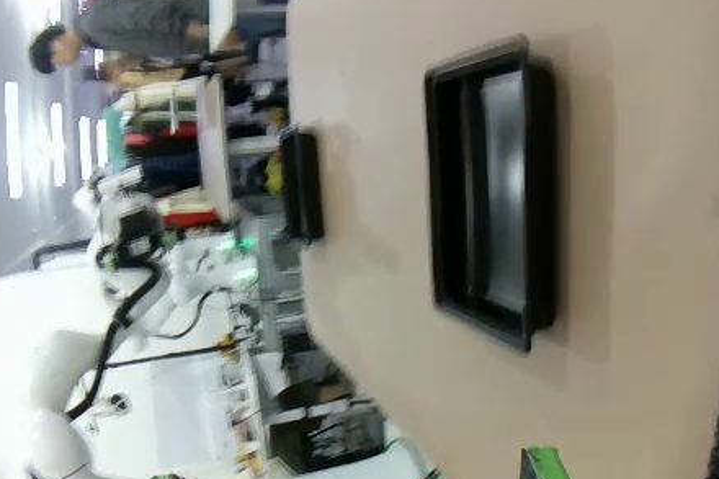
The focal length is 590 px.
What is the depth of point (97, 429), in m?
2.666
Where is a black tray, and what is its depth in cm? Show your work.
Pixel: (491, 97)
Opposite edges: (489, 48), (495, 336)
Apparent size = √((495 - 489)² + (336 - 48)²) = 288 px
Physical size ≈ 19.2 cm
Distance from the camera = focal length · physical size / apparent size = 590 · 19.2 / 288 = 39.3 cm
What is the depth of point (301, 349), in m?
2.864
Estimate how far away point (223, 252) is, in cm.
290.8
